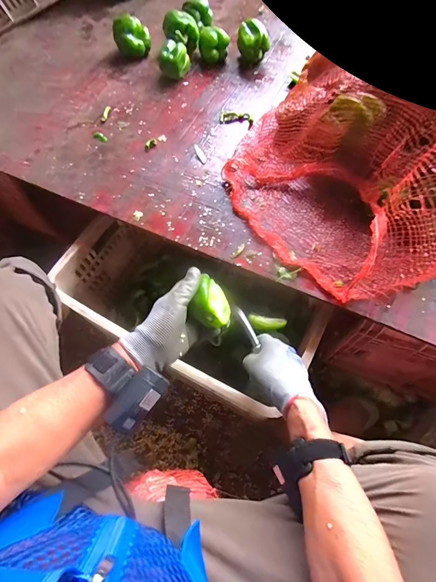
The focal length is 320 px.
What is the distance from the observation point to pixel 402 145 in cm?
47.1

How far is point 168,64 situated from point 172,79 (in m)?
0.030

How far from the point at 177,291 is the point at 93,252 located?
35.9 cm

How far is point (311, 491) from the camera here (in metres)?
0.323

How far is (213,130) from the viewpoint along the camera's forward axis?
691mm

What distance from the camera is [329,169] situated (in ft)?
1.848

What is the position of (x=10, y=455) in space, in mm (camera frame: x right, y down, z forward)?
(-192, 153, 300)

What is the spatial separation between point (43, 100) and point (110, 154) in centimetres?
24.5

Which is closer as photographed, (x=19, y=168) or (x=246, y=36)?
(x=19, y=168)

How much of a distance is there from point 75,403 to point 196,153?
0.525m

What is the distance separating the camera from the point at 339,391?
0.699 m

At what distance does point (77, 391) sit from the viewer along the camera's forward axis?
0.342 m

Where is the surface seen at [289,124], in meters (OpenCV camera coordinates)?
(0.133, -0.307, 0.595)

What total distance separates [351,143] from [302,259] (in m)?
0.204

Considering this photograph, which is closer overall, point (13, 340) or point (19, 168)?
point (13, 340)

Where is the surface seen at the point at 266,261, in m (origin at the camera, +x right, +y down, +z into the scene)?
(0.082, -0.049, 0.546)

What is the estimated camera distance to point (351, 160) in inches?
20.91

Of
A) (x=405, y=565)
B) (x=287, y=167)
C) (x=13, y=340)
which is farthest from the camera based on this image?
(x=287, y=167)

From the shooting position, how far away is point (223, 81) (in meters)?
0.761

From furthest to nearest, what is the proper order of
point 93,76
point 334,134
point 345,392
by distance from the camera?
point 93,76, point 345,392, point 334,134

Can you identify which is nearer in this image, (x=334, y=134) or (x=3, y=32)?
(x=334, y=134)

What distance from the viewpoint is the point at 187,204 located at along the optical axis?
1.996 ft

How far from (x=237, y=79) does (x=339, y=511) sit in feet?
2.750
